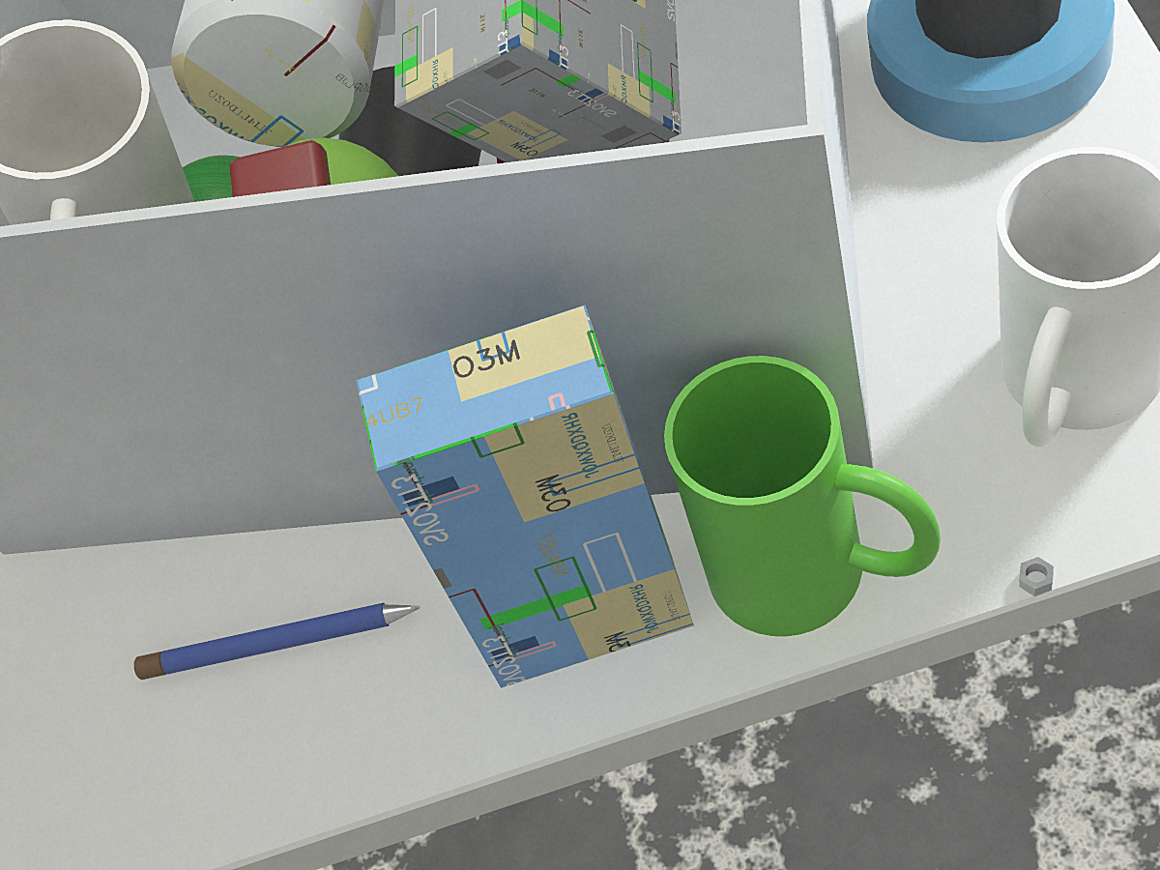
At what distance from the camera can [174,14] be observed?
0.984m

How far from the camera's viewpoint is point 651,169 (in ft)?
2.076

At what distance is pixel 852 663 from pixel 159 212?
12.74 inches

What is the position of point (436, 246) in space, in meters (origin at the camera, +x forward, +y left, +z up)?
(0.670, 0.051, 0.067)

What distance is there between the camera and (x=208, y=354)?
72.9cm

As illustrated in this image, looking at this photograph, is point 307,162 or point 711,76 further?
point 711,76

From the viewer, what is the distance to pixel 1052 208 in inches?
30.17

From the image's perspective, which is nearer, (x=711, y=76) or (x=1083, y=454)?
(x=1083, y=454)

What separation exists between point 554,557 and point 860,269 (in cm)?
23.7

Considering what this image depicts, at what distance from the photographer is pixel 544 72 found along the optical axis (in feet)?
2.288

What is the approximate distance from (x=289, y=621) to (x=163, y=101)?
1.090ft

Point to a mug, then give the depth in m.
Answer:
(793, 531), 0.697 m

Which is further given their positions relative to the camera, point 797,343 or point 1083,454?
point 1083,454

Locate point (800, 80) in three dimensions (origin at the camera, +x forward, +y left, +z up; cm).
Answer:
(92.0, -10.8, 17.3)

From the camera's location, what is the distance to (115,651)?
2.723 feet

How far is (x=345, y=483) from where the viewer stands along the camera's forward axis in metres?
0.812

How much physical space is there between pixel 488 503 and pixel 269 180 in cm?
18.1

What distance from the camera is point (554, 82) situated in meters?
0.704

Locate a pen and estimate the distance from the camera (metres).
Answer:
(269, 639), 0.805 metres
